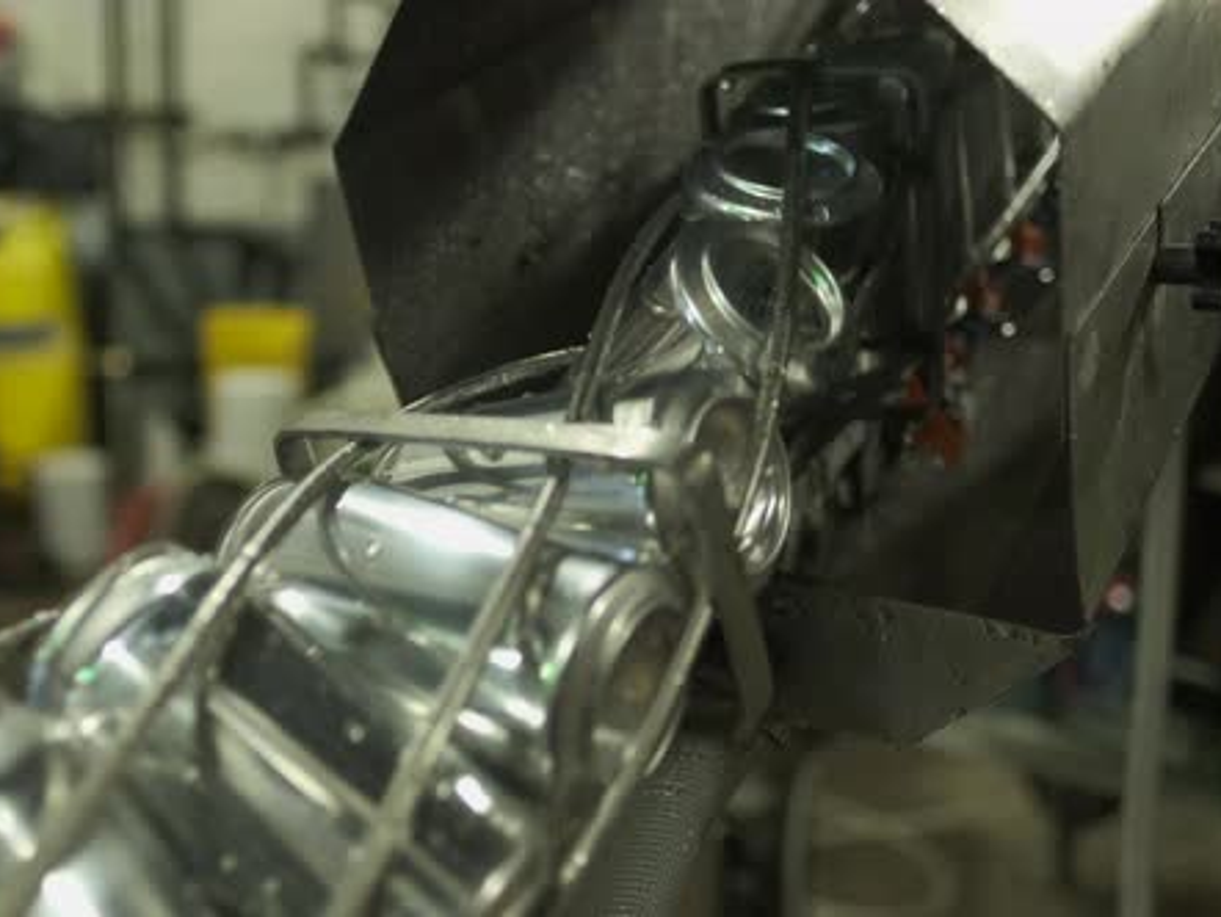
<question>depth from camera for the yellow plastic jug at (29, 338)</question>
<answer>It's roughly 328.3cm from the lens.</answer>
